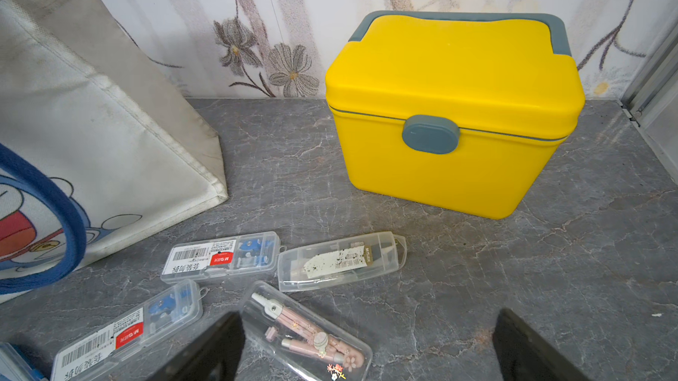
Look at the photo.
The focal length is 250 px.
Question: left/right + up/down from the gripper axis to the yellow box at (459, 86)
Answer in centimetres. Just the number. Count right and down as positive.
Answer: [8, -6]

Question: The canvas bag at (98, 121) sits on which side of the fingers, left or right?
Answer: left

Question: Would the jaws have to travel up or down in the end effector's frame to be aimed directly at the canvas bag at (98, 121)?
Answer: up

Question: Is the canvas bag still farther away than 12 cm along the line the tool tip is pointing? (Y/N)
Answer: Y

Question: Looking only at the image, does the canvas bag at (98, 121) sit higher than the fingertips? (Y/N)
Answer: Y

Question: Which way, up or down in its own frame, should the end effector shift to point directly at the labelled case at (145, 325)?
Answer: down

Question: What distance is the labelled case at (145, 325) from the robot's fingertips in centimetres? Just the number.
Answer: 28

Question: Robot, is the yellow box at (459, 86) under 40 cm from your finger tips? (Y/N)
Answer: Y

